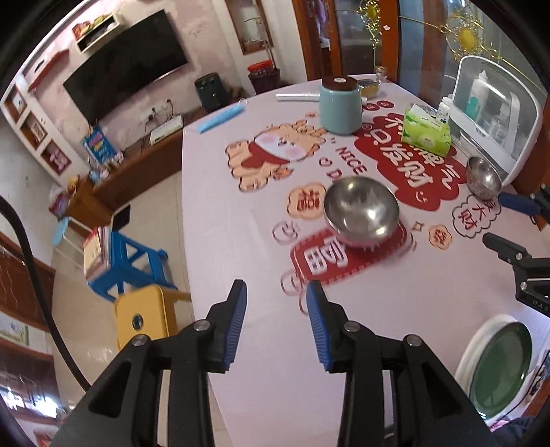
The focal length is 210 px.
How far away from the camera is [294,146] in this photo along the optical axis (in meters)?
0.49

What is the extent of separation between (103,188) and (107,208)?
260mm

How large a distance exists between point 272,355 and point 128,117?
2204 millimetres

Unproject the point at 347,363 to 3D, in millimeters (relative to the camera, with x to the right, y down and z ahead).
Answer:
(28, 49, 66)

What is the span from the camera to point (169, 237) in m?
1.41

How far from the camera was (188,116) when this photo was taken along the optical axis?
5.158 ft

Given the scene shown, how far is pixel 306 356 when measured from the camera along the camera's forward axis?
0.883ft

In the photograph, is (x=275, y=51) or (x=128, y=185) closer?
(x=275, y=51)

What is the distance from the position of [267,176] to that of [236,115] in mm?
352

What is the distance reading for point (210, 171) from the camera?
0.51 m

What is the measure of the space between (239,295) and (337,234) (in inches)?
8.67

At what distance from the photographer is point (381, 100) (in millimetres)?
545

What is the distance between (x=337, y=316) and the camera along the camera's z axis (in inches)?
3.43

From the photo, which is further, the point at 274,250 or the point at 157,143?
the point at 157,143

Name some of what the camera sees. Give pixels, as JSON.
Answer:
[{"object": "sterilizer", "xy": [495, 113]}]

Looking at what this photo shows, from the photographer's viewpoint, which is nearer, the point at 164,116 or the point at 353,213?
the point at 353,213

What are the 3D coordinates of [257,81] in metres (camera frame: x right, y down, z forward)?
(-0.130, -1.172, 1.325)

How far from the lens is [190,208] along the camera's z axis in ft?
1.51
